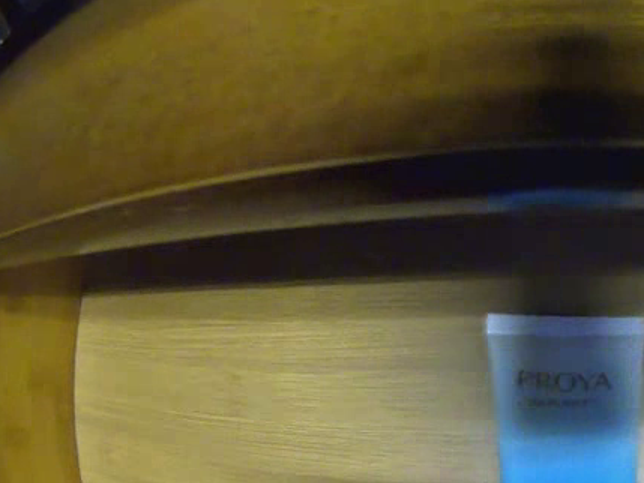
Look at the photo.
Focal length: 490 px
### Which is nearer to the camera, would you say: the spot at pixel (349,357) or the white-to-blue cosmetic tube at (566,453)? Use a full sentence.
Between the spot at pixel (349,357) and the white-to-blue cosmetic tube at (566,453), the one closer to the camera is the white-to-blue cosmetic tube at (566,453).

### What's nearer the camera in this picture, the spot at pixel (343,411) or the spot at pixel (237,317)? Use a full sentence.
Between the spot at pixel (237,317) and the spot at pixel (343,411), the nearer to the camera turns out to be the spot at pixel (343,411).

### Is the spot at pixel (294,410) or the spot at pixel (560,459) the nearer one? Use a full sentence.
Between the spot at pixel (560,459) and the spot at pixel (294,410), the nearer to the camera turns out to be the spot at pixel (560,459).

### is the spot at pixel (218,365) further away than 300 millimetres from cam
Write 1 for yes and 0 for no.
0

